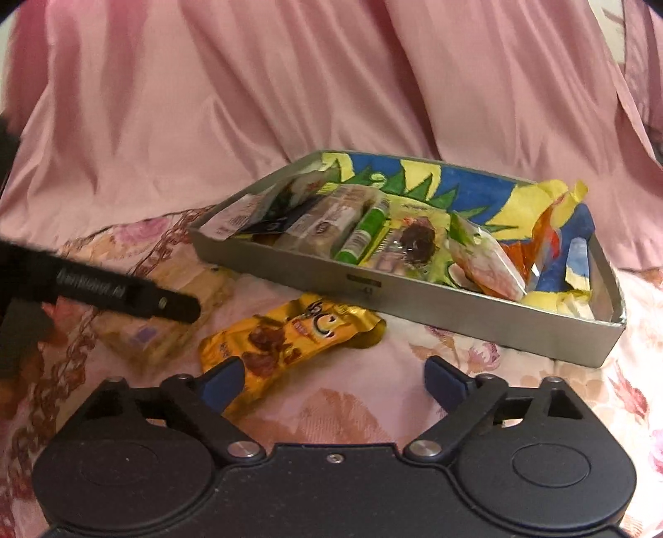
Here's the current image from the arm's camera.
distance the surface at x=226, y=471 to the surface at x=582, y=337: 18.1 centimeters
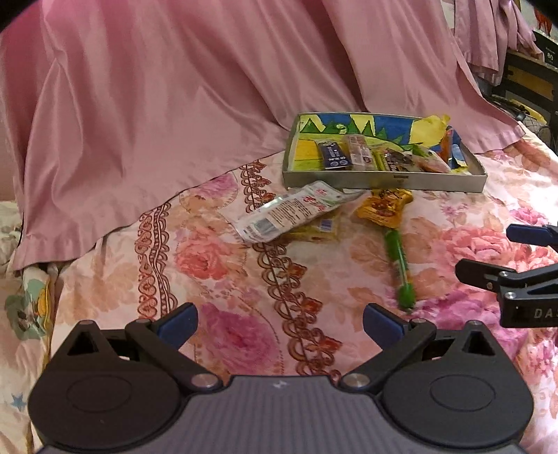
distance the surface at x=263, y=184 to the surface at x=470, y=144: 48.2 centimeters
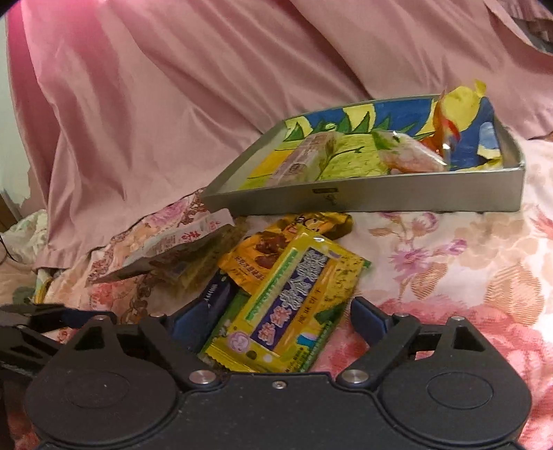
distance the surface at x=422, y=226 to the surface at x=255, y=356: 14.5 centimeters
